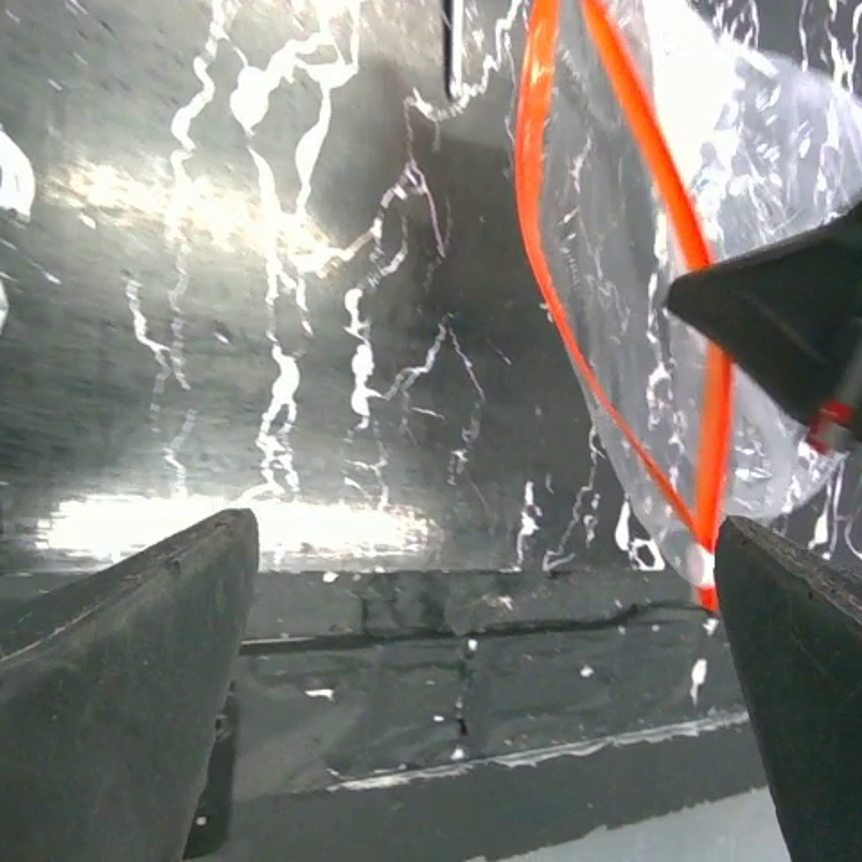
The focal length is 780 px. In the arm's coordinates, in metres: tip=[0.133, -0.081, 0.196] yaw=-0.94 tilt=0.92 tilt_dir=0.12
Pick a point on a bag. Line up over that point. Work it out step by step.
Bag: pixel (728, 216)
Where the gripper would land: (231, 440)
Gap right in the picture: about 0.276 m
Gap up in the picture: about 0.110 m
Picture right, in the arm's axes = (cos(yaw), sin(yaw)) = (cos(-0.94), sin(-0.94)) = (0.590, -0.808)
Picture up, in the arm's axes = (-sin(yaw), cos(yaw)) = (0.808, 0.590)
Move = gap right * picture right + gap up * picture up = 0.276 * (0.590, -0.808) + 0.110 * (0.808, 0.590) = (0.252, -0.158) m
New position = tip + move = (0.133, -0.081) + (0.252, -0.158) = (0.385, -0.239) m
Distance to move = sqrt(0.252^2 + (-0.158)^2) = 0.297 m
Lined up already (within 0.02 m)? 0.297 >= 0.02, so no
